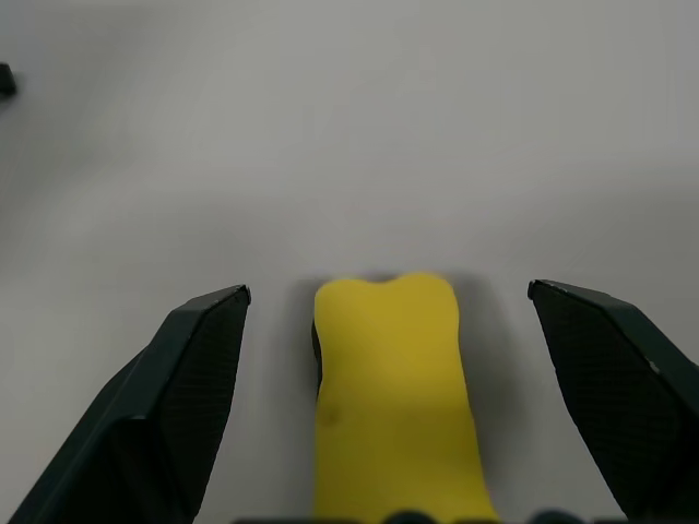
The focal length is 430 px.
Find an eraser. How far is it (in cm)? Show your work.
Pixel: (399, 394)
Edge pixels: (317, 399), (468, 398)
Apparent size = √((468 - 317)² + (399 - 398)²) = 151 px
Actual size ≈ 3.4 cm
Distance = focal length × actual size / apparent size = 430 × 3.4 / 151 = 9.7 cm
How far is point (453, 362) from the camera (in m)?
0.10
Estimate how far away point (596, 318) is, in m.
0.08
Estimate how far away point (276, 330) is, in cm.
11.9
